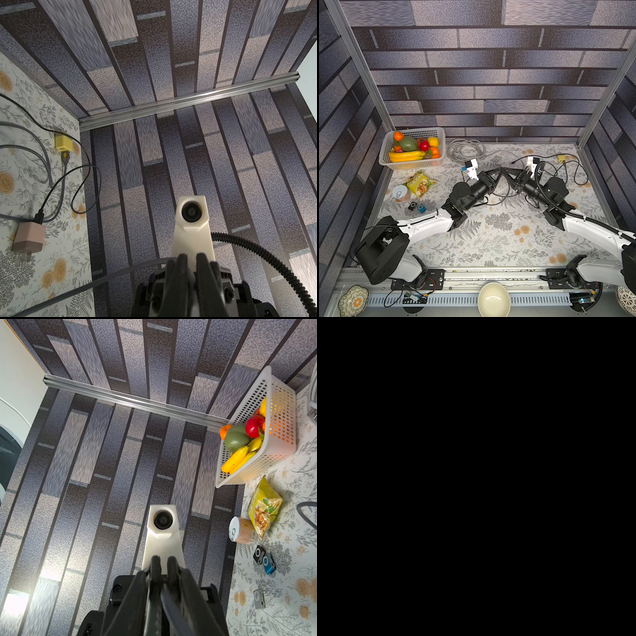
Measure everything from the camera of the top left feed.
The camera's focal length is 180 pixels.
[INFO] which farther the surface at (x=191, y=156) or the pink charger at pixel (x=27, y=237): The surface at (x=191, y=156).
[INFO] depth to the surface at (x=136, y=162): 74.0cm.
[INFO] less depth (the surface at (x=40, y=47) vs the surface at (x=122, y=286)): The surface at (x=40, y=47).
